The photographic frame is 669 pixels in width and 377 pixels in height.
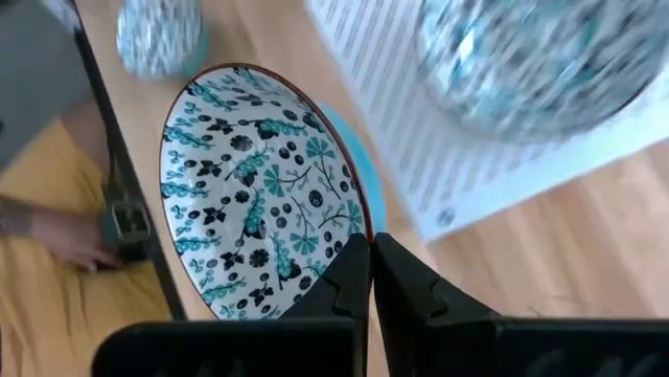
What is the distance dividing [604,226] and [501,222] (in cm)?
9.4

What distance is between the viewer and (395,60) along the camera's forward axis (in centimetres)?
24.8

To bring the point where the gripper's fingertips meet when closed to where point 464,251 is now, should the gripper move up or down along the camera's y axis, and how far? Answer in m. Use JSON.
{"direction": "down", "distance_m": 0.048}

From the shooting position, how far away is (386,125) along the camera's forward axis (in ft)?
0.810

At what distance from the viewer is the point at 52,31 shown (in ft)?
1.755

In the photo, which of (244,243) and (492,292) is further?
(492,292)

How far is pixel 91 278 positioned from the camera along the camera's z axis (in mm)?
692

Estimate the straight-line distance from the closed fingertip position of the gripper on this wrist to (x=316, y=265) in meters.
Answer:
0.063

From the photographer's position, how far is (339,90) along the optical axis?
40.3cm

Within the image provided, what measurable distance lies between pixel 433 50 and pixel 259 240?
0.179 m

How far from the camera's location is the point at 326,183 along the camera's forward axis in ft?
0.517

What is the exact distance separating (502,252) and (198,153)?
31.3cm

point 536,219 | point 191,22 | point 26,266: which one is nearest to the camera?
point 536,219

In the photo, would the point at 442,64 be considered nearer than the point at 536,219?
Yes

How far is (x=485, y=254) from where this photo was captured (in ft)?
1.162

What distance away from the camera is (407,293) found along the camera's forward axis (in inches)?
2.60

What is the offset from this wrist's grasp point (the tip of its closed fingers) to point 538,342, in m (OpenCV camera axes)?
(0.010, -0.003, -0.075)

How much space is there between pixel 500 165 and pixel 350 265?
0.183 metres

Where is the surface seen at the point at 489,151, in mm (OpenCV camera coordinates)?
(101, -26, 228)

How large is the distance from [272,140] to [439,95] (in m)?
0.135

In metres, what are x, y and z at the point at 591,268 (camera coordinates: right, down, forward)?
(0.246, 0.078, 0.328)

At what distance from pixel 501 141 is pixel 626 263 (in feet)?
0.713

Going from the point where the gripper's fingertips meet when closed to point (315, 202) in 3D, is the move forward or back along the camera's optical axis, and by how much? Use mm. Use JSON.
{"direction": "forward", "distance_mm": 56}

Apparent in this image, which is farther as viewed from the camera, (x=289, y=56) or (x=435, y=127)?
(x=289, y=56)

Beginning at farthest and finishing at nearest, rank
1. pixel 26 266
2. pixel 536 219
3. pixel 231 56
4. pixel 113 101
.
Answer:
pixel 26 266, pixel 113 101, pixel 231 56, pixel 536 219

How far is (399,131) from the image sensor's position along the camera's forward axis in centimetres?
24.4

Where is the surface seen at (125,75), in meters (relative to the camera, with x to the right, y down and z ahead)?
(-0.318, -0.167, 0.489)
